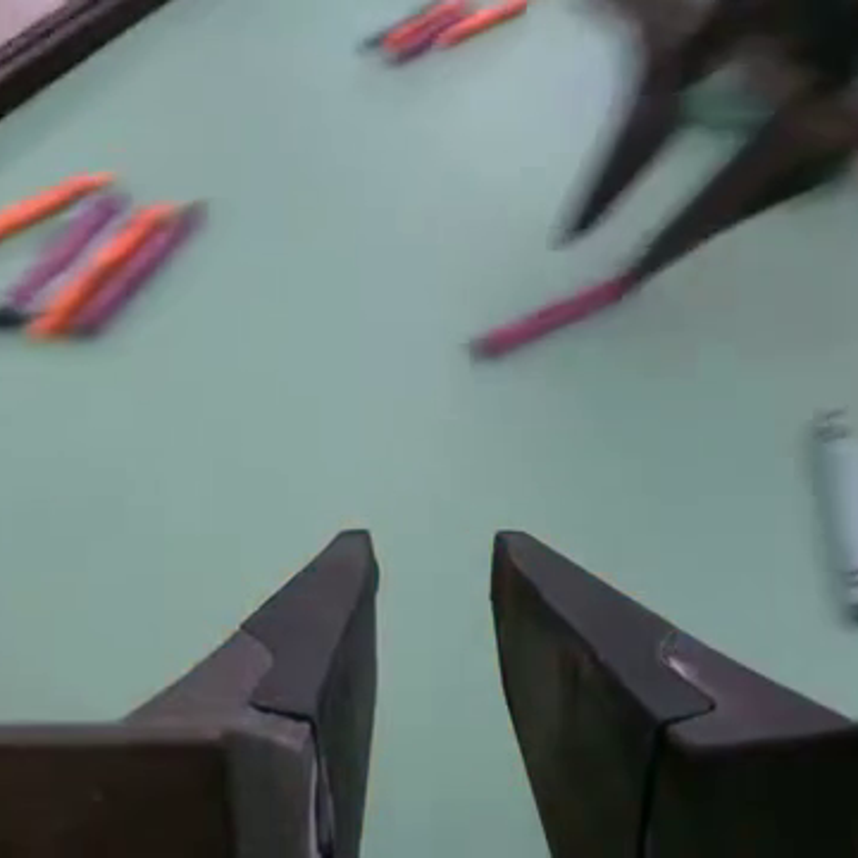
- Pulling the purple crayon at x=168, y=239 toward the side edge of the photo it's farthest from: right or left?
= right
- If this photo were mirrored by mistake, on which side of the orange crayon at x=25, y=213 would the purple crayon at x=168, y=239 appear, left or right?
= left
